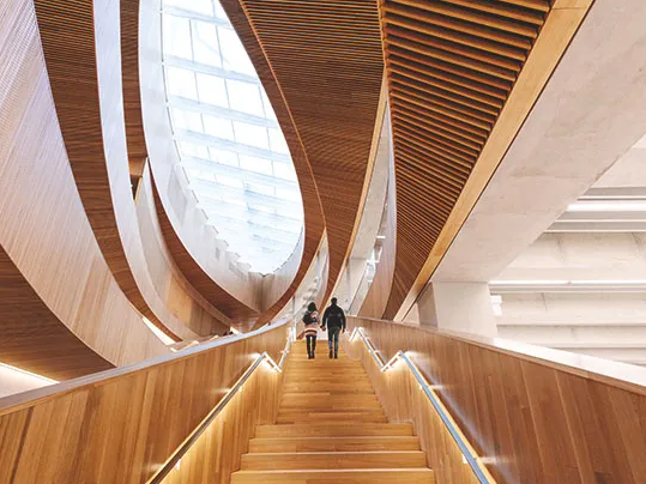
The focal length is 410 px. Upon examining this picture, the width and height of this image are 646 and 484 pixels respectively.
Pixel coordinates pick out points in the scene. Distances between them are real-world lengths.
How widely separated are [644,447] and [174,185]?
11686mm

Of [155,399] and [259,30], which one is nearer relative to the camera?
[155,399]

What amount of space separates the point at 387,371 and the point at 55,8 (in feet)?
16.8

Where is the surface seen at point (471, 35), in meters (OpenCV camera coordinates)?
(0.72, -1.00, 1.97)

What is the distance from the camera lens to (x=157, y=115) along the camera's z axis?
9.70m

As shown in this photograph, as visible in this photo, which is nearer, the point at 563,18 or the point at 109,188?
the point at 563,18

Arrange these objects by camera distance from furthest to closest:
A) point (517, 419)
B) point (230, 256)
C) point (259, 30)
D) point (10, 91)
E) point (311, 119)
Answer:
point (230, 256) → point (311, 119) → point (259, 30) → point (10, 91) → point (517, 419)

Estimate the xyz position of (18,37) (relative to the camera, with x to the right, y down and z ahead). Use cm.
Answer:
(-217, -146, 299)

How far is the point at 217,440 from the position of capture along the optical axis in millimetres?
2563

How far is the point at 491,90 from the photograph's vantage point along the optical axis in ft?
7.02

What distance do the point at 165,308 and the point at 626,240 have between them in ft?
31.7

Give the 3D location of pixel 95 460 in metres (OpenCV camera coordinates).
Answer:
(-0.75, 0.72, 1.37)

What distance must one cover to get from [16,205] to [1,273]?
0.59 meters

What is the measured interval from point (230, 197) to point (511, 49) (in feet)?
53.3

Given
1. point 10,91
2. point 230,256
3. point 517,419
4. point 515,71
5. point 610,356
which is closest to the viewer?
point 517,419

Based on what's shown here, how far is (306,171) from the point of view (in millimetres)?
7815

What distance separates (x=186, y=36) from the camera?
33.1ft

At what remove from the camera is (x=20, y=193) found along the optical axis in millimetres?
3174

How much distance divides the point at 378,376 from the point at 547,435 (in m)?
4.05

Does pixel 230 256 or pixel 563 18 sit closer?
pixel 563 18

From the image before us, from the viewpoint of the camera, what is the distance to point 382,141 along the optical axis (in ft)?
20.7

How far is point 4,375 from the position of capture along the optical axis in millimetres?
5064

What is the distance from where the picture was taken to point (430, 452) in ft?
9.59
